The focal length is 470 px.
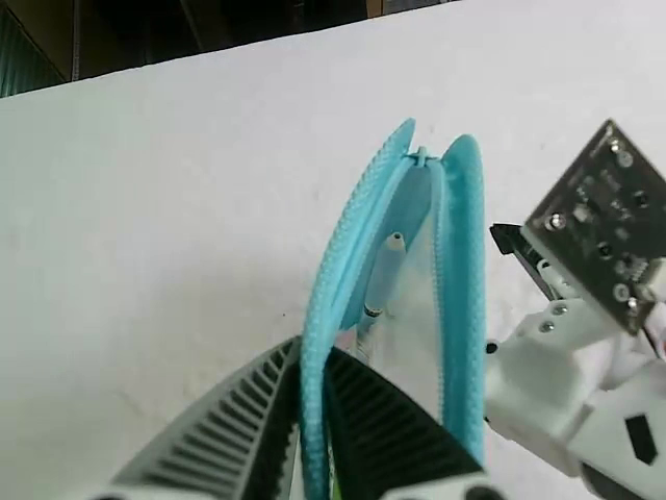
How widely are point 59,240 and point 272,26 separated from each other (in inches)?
34.73

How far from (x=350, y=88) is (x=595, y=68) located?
0.22 meters

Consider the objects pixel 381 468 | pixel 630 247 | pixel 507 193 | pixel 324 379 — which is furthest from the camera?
pixel 507 193

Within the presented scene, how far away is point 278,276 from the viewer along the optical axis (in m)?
0.35

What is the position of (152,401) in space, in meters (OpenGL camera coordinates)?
(-0.121, -0.101, -0.316)

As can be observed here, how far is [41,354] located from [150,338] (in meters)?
0.08

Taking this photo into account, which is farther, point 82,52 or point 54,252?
point 82,52

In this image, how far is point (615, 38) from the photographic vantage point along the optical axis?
433mm

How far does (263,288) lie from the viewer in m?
0.35

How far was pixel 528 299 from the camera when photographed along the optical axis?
0.33 metres

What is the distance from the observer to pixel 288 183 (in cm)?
38.8

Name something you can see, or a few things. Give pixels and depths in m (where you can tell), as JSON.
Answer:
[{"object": "pen", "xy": [380, 282]}, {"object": "pouch", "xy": [343, 261], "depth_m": 0.126}]

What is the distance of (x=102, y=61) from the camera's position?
1299 millimetres

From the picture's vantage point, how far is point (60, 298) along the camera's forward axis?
0.36 metres

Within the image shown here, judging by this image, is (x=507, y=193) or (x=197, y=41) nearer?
(x=507, y=193)

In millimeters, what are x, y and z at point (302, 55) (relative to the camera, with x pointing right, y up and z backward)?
(-29, 189, -455)

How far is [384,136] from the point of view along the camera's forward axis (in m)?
0.40
